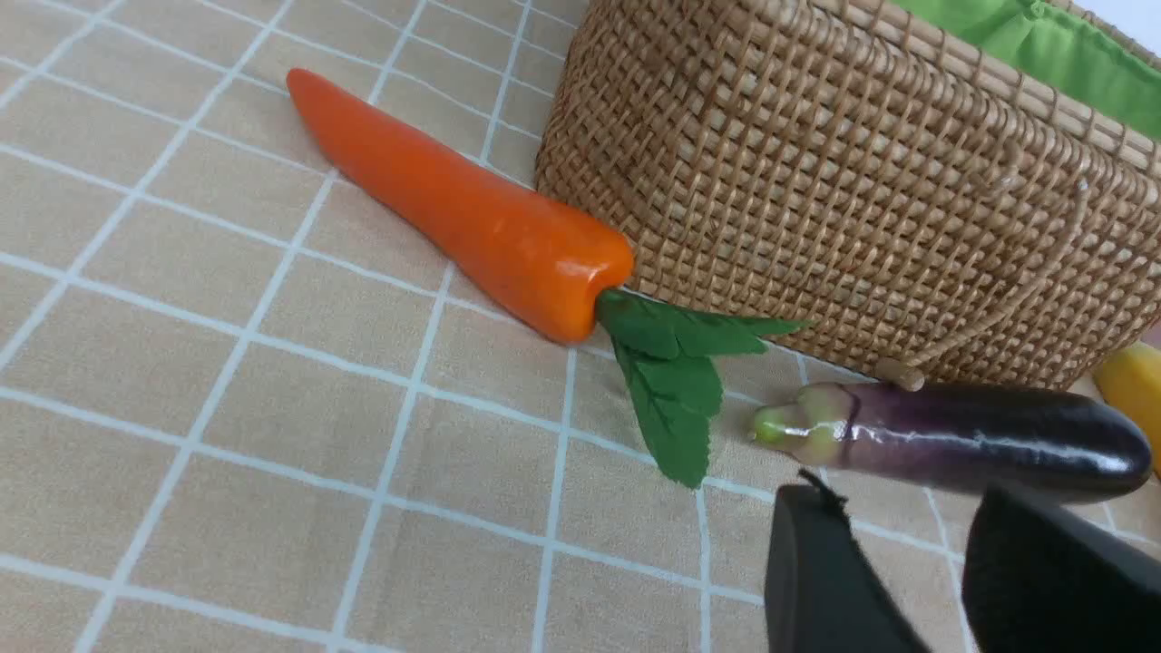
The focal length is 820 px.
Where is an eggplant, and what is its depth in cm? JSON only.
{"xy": [980, 435], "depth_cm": 29.3}
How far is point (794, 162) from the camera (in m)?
0.27
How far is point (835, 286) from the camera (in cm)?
30.1
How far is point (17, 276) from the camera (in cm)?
22.6
